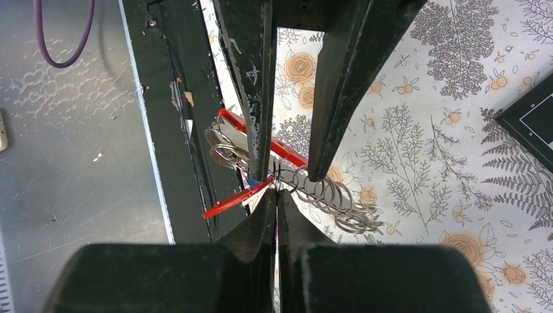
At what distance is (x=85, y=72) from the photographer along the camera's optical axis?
0.451 meters

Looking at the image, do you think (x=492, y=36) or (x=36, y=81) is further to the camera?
(x=36, y=81)

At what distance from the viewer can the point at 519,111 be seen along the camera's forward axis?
28.7 cm

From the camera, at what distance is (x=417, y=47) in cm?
33.1

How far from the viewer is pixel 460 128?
0.318 m

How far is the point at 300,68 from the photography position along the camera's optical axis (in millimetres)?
365

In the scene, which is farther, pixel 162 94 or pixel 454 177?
pixel 162 94

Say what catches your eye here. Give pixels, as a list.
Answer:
- keyring (290, 155)

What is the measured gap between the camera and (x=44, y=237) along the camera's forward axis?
18.47 inches

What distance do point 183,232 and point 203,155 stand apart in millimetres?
114

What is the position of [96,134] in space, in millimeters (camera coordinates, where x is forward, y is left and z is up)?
(444, 291, 40)

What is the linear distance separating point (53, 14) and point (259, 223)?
59.2cm

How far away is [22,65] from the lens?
1.593ft

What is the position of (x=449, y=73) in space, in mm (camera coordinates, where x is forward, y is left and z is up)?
(322, -196, 100)

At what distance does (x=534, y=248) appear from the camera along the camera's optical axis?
0.300 meters

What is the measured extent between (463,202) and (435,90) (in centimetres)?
13.2

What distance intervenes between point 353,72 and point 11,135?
631 mm

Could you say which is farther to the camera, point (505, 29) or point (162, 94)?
point (162, 94)
